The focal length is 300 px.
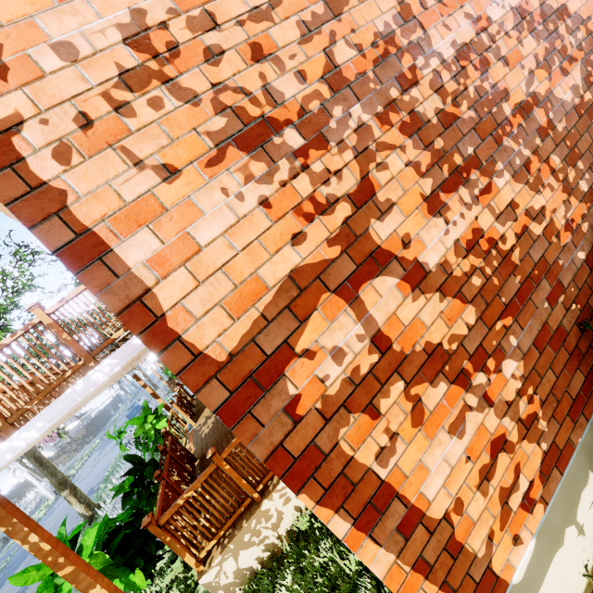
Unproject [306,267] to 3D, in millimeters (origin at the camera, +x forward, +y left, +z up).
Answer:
(1664, -55, 164)

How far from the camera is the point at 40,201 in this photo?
4.18 feet

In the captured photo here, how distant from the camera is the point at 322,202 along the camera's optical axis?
5.70 feet

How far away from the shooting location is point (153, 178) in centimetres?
144

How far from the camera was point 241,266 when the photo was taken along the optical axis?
60.7 inches

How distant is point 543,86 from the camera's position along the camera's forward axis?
101 inches

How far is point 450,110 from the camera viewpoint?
2156 mm

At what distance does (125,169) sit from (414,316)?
5.86 feet

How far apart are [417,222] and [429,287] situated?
436mm

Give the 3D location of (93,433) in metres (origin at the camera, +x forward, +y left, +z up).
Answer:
(46.09, 31.62, -21.25)

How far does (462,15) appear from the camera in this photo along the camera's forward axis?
7.53 feet

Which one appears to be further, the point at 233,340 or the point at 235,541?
the point at 235,541

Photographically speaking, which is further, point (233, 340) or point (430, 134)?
point (430, 134)

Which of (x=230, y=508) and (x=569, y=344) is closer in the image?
(x=569, y=344)

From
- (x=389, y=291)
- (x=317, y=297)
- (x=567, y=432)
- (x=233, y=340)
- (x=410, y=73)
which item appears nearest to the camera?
(x=233, y=340)

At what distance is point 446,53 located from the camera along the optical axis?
2193 mm

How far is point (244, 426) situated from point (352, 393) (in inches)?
24.7

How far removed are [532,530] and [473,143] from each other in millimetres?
2794

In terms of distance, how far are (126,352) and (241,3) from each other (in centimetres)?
375

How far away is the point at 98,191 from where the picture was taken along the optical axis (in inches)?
53.2

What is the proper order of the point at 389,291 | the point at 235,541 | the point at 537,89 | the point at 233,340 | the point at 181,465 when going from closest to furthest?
the point at 233,340
the point at 389,291
the point at 537,89
the point at 235,541
the point at 181,465

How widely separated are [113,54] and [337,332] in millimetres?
1785

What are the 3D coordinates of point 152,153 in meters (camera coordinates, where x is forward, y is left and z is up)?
(1.44, 0.70, 0.70)
